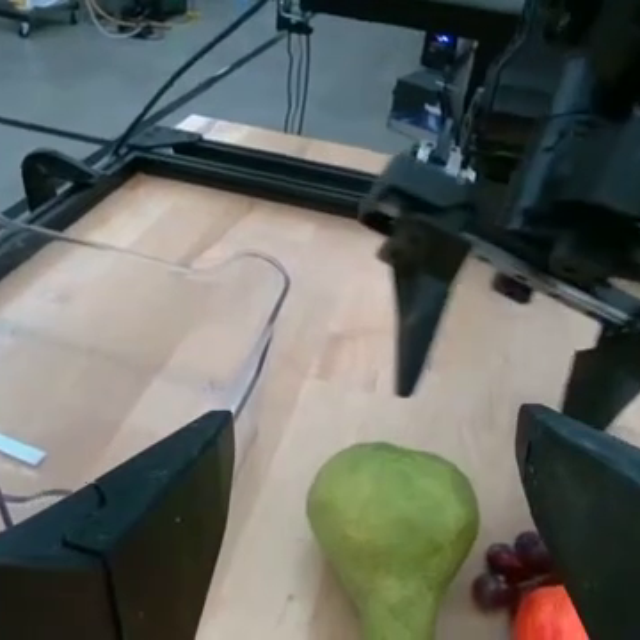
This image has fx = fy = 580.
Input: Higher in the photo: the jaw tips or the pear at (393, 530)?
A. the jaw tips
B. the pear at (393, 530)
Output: A
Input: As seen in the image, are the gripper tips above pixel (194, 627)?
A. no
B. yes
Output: B
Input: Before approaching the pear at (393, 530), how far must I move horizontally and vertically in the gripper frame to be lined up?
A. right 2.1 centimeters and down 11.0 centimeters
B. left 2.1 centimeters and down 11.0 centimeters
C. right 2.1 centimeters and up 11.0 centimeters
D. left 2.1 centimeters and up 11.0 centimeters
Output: A
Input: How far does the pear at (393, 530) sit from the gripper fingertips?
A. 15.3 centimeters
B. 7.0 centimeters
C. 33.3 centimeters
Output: A
